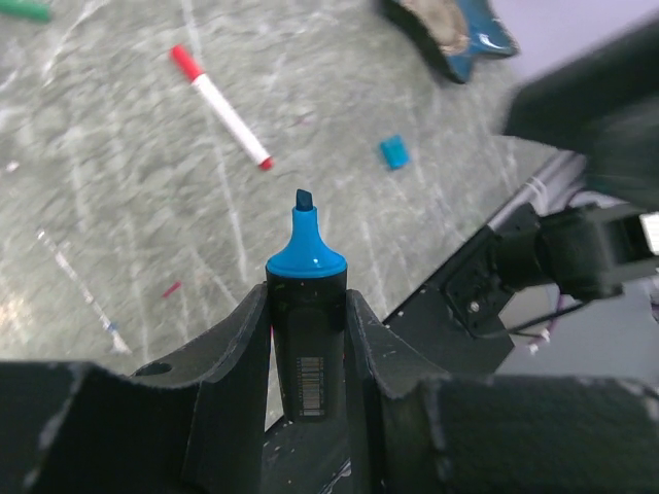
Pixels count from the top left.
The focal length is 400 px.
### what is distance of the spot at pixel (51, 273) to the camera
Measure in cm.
roughly 26.3 centimeters

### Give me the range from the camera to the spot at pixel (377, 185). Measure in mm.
roughly 409 millimeters

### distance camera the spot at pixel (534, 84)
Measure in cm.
roughly 11.6 centimeters

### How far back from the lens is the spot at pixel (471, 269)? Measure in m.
roughly 0.432 meters

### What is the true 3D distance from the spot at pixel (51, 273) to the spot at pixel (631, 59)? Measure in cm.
roughly 31.4 centimeters

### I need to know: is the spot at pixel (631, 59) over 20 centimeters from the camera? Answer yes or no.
no

